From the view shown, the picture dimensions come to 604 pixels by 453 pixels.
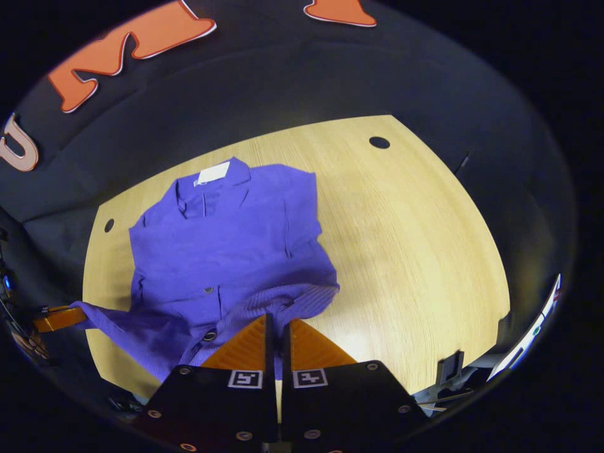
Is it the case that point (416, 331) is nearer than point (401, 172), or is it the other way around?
point (416, 331)

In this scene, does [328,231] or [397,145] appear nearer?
[328,231]

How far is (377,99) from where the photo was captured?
430 mm

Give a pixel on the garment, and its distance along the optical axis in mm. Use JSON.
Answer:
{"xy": [224, 245], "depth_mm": 327}

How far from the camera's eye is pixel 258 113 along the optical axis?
414mm

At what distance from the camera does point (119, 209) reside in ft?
1.47

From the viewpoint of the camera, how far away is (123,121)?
251 mm

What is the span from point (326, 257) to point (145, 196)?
535 mm

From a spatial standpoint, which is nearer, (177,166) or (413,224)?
(413,224)

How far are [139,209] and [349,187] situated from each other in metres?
0.55

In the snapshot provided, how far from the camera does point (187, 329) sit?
24.9cm

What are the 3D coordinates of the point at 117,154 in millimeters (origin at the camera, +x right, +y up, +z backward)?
(-470, 227, -328)

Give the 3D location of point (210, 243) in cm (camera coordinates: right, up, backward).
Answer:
(-16.0, -3.4, -32.8)

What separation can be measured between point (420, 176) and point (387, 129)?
8.43 inches

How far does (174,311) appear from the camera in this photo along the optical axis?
27.3cm

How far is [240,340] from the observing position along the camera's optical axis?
0.324ft

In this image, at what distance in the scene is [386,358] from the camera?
23.1 cm

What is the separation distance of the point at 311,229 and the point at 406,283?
19.2 cm
